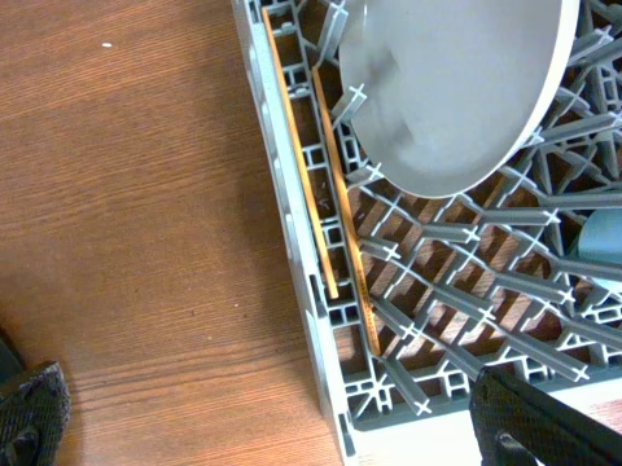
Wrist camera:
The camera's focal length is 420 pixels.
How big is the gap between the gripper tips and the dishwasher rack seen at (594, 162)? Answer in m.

0.390 metres

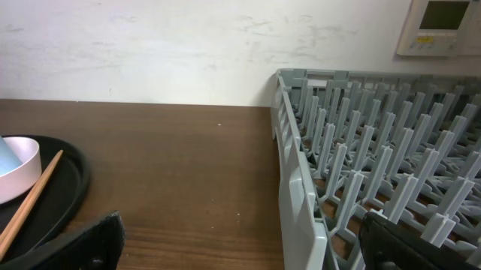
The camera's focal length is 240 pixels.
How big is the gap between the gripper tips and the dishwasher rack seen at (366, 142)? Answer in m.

0.315 metres

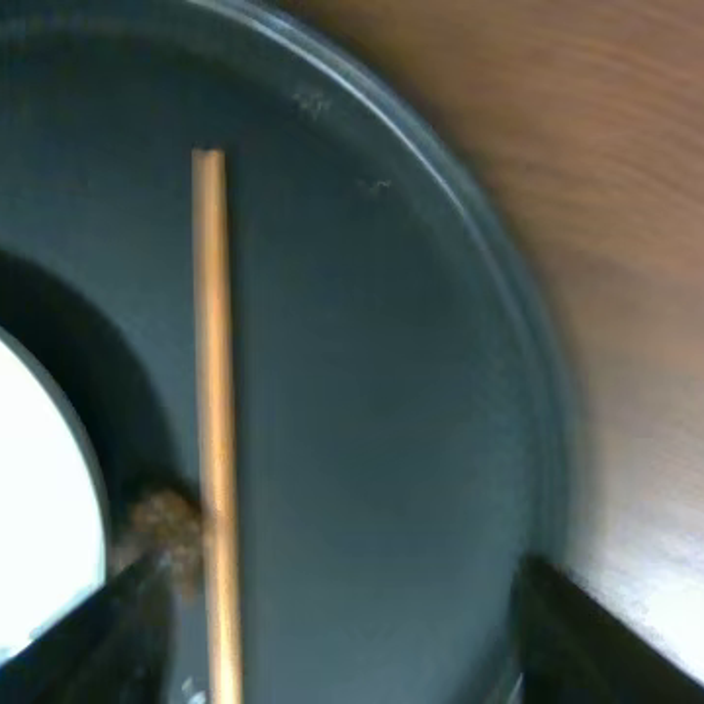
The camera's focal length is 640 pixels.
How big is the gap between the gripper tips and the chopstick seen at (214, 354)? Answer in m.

0.142 metres

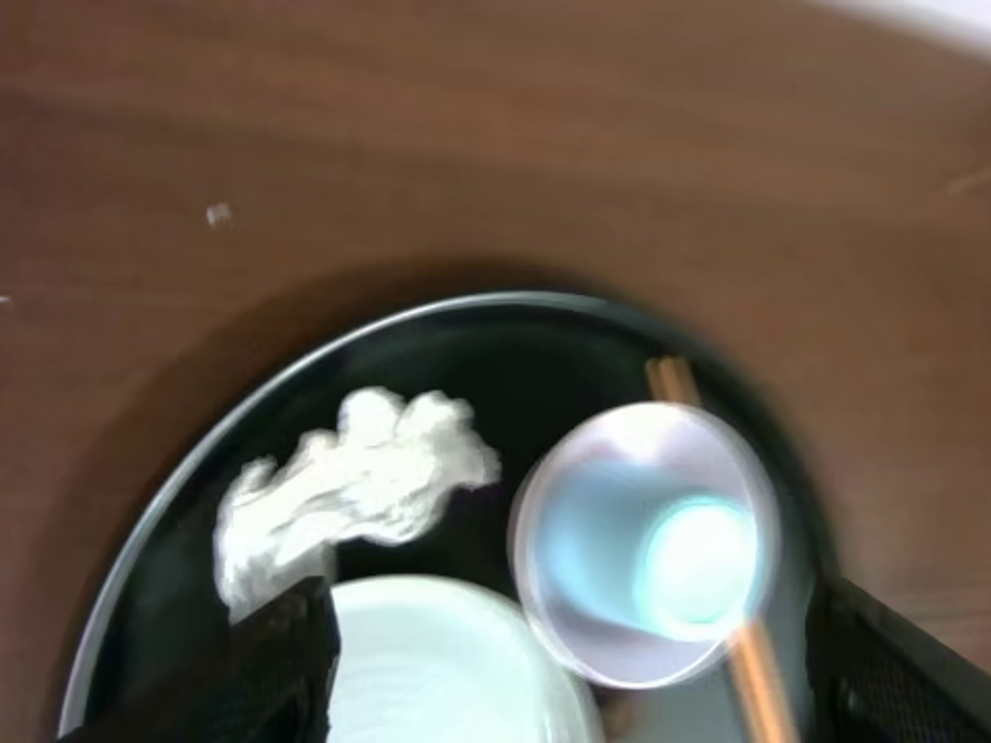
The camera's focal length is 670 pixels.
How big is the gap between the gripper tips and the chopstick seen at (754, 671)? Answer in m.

0.303 metres

